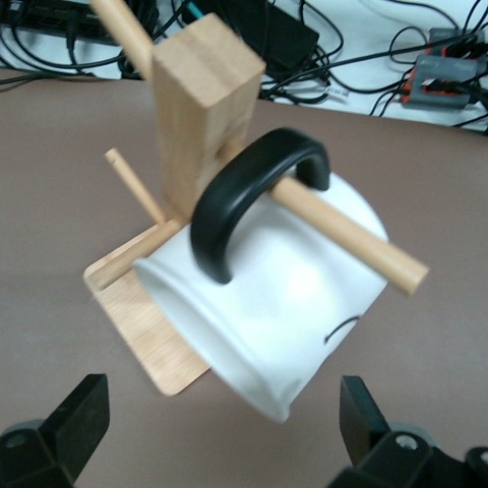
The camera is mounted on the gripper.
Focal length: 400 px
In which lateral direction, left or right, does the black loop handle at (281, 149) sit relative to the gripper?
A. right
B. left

A. right

